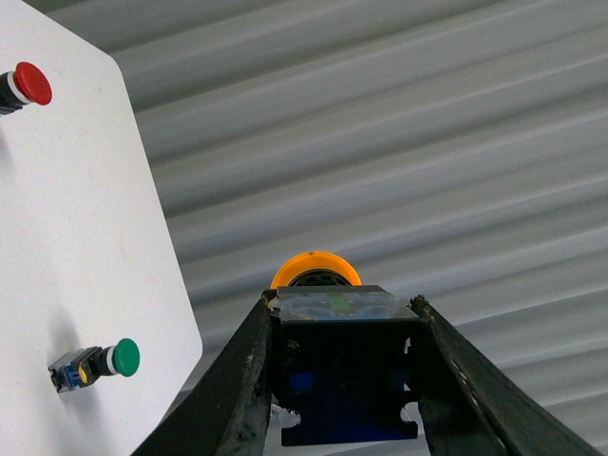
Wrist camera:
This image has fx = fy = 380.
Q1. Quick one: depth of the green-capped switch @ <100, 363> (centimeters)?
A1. 36.4cm

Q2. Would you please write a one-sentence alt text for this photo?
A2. Small colourful-topped items on and near a pale surface, in front of a ridged grey backdrop.

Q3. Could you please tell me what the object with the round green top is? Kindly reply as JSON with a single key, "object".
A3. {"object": "push button"}

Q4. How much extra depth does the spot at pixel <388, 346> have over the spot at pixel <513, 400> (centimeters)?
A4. 2.0cm

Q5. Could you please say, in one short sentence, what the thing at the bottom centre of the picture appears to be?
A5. It appears to be a black robot gripper.

